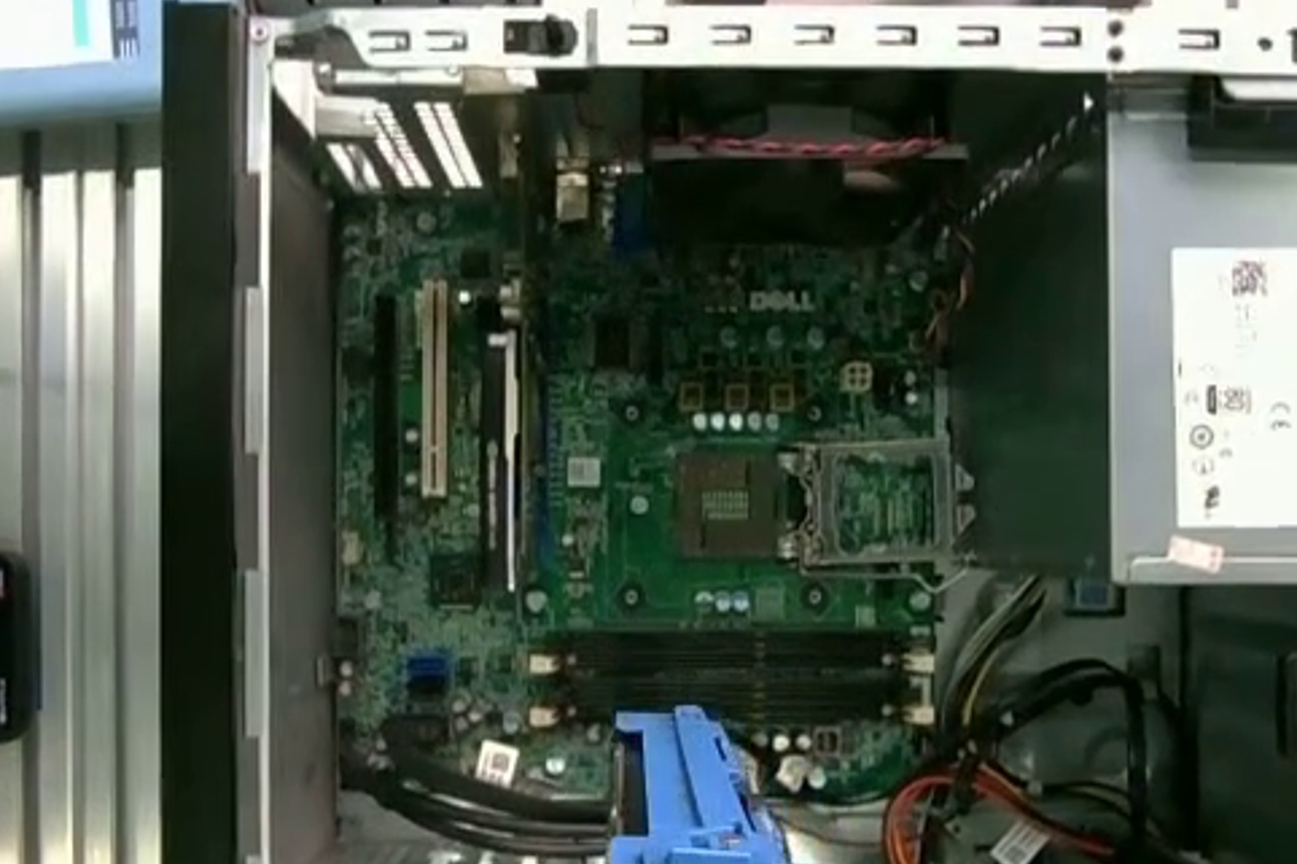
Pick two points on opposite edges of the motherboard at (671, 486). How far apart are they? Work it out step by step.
Physical size ≈ 24.5 cm
Opposite edges: (340, 476), (956, 495)
Apparent size = √((956 − 340)² + (495 − 476)²) = 616 px
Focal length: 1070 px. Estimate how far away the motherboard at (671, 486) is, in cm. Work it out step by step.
Distance from the camera = focal length × physical size / apparent size = 1070 × 24.5 / 616 = 42.6 cm
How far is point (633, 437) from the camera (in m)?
0.436
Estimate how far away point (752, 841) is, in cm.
15.0
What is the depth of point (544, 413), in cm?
42.1
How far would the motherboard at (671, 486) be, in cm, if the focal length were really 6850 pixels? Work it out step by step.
Distance from the camera = focal length × physical size / apparent size = 6850 × 24.5 / 616 = 272.4 cm
